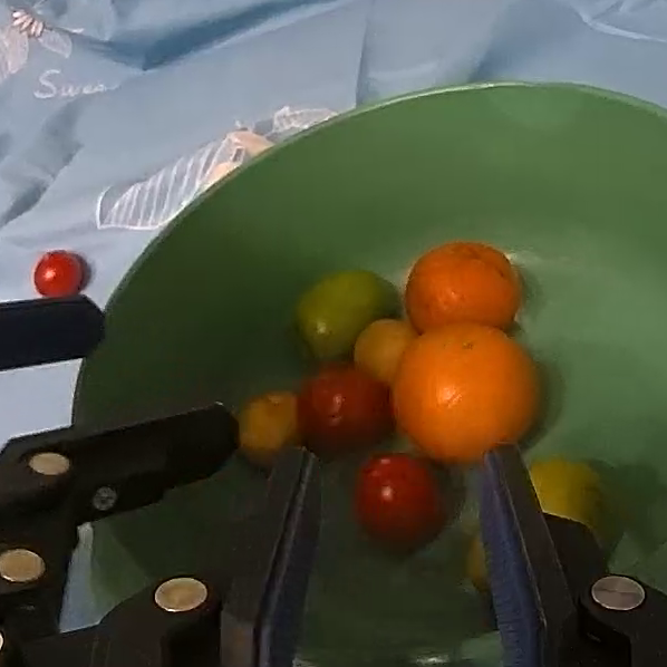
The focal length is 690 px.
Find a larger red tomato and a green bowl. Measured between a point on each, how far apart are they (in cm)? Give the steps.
Larger red tomato: at (342, 406), depth ~ 22.7 cm
Green bowl: at (665, 320), depth ~ 22.3 cm
Gap in the image plane ~ 11.3 cm
Depth gap = 22.7 - 22.3 = 0.4 cm
Total distance = sqrt(gap in the image plane**2 + depth gap**2) = sqrt(11.3**2 + 0.4**2) = 11.3 cm
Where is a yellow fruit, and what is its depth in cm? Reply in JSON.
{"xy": [380, 350], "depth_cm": 23.7}
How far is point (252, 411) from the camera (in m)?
0.235
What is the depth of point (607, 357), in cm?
22.7
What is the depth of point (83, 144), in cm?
49.4
